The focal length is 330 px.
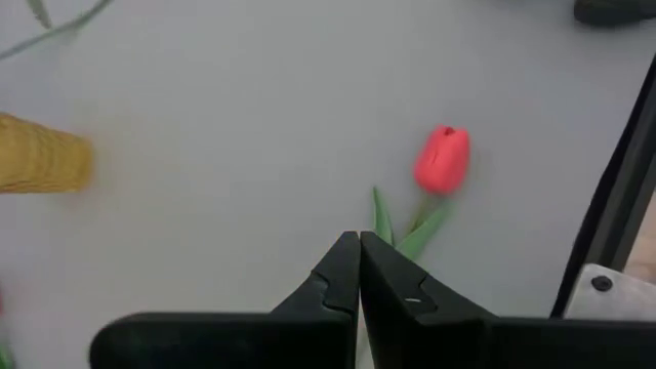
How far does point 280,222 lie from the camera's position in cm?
27.9

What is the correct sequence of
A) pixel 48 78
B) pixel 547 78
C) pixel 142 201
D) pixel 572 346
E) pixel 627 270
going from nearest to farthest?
pixel 572 346
pixel 627 270
pixel 547 78
pixel 142 201
pixel 48 78

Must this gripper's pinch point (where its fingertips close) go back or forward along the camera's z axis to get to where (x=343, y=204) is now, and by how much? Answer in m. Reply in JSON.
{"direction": "forward", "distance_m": 0.155}

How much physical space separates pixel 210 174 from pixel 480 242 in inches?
9.10

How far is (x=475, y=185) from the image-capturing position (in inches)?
9.38

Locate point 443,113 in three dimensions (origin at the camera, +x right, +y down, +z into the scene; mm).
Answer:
(86, -55, 250)

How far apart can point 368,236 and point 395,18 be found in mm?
227

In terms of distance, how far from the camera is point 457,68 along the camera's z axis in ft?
0.819

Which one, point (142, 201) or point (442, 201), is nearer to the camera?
point (442, 201)

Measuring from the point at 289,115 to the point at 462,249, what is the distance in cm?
17.5

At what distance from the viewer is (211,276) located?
0.962 feet

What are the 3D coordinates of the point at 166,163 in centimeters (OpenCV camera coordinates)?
(-15.7, -2.2, 31.7)

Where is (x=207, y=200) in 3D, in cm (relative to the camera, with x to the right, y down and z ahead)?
(-11.1, 1.3, 30.1)

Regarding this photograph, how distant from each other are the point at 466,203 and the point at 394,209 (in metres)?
0.052

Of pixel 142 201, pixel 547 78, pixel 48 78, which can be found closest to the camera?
pixel 547 78

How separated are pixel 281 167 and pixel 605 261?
0.772ft

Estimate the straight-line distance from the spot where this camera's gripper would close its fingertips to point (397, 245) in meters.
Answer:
0.148

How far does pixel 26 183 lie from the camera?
28.2cm

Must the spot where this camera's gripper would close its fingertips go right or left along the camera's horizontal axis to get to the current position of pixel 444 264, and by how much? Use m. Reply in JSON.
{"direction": "right", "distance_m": 0.072}

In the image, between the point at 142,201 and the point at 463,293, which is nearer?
the point at 463,293

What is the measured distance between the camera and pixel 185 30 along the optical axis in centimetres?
32.5

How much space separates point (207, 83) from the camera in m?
0.312

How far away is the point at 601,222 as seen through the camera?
209 mm

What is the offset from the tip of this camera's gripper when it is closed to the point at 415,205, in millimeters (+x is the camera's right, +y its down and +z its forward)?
(54, -4, 139)

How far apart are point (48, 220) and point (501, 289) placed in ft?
1.448

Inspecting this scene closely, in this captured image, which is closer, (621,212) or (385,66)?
(621,212)

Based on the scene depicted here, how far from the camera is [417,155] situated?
252 millimetres
